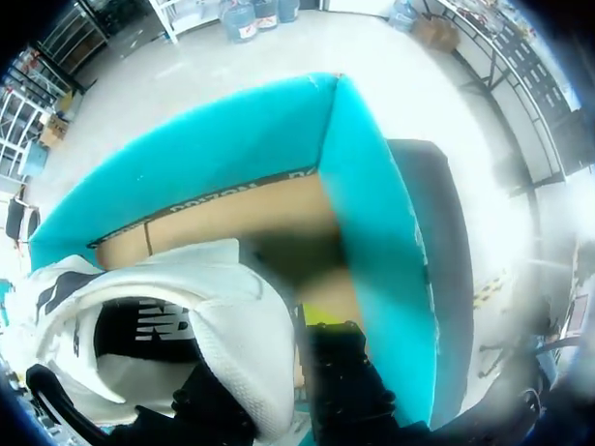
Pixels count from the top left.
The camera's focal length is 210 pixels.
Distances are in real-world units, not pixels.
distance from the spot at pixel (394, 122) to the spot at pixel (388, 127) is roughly 1.8 cm
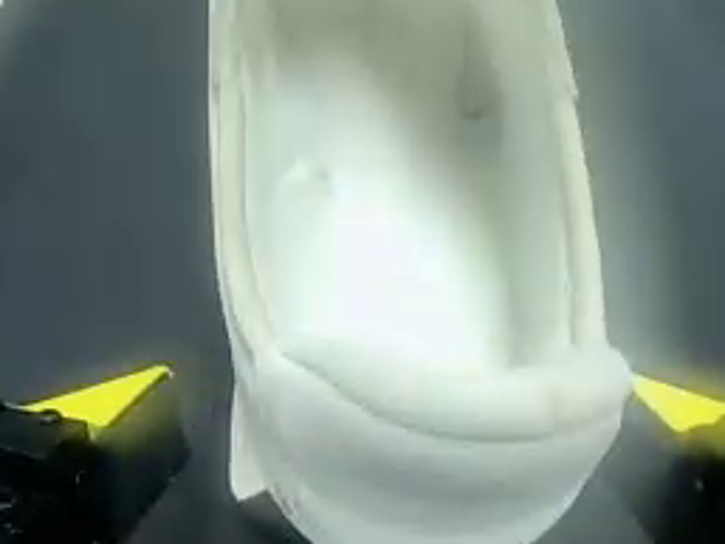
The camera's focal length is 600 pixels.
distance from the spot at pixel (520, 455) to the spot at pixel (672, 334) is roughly 13.2 cm
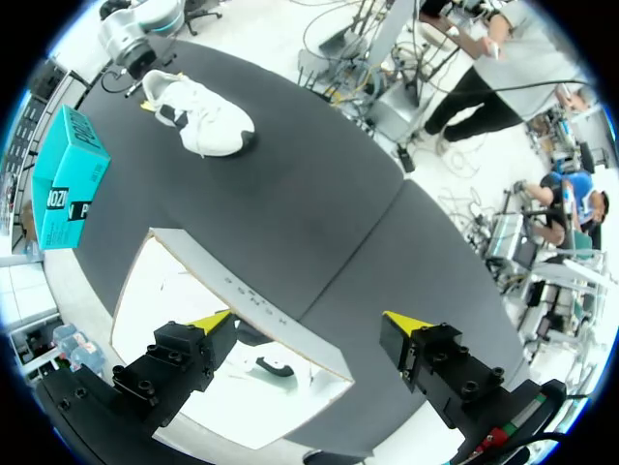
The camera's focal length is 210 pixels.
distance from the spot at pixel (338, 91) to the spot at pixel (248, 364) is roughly 129.2 cm
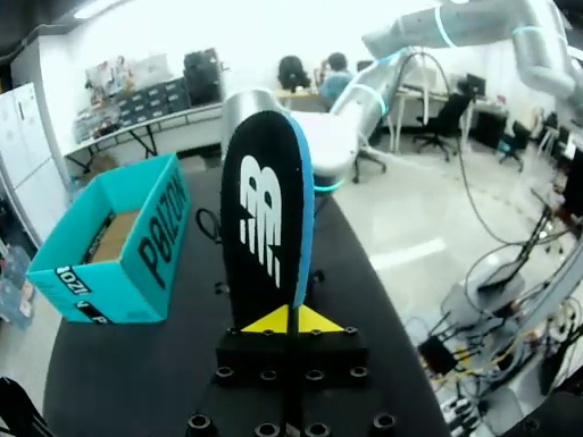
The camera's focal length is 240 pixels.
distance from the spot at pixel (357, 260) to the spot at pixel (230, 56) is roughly 284.4 cm
